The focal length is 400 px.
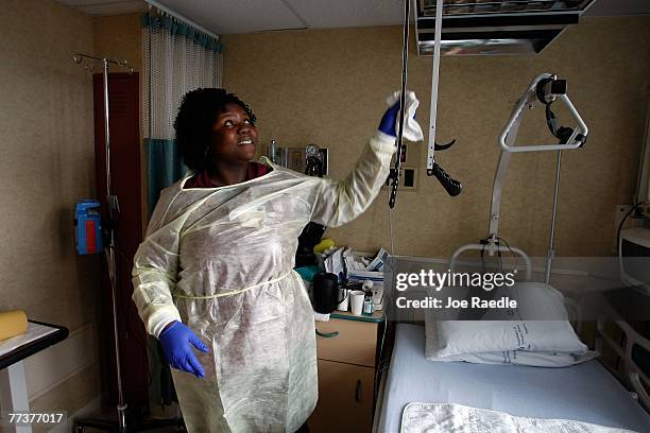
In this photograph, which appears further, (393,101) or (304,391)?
(304,391)

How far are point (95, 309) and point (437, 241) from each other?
6.34 ft

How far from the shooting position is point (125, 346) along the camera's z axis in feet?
7.28

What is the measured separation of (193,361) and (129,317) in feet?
4.10

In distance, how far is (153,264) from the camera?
4.21 ft

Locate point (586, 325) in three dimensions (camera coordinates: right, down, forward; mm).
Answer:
(1333, 554, 2018)

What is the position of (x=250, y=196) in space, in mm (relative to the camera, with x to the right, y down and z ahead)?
(-240, -63, 1269)

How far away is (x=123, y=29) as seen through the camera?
2.06 metres

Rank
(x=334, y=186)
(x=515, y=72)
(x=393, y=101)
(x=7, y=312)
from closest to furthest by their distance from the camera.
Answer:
(x=393, y=101)
(x=334, y=186)
(x=7, y=312)
(x=515, y=72)

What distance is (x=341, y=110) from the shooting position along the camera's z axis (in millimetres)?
2186

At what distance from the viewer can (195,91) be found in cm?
138

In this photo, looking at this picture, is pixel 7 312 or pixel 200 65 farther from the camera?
pixel 200 65

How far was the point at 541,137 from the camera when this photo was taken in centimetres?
198

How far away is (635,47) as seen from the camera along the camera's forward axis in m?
1.83

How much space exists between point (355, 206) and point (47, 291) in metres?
1.64

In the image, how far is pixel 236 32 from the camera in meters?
2.26

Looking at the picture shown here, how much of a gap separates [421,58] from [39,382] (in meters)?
2.49

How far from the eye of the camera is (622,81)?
6.09 feet

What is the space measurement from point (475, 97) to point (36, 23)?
210cm

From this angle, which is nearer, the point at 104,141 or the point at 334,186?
the point at 334,186

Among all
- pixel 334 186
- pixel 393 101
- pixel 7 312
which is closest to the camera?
pixel 393 101

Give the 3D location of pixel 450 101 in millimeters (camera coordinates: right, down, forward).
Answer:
(650, -595, 2047)

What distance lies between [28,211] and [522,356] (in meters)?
2.28
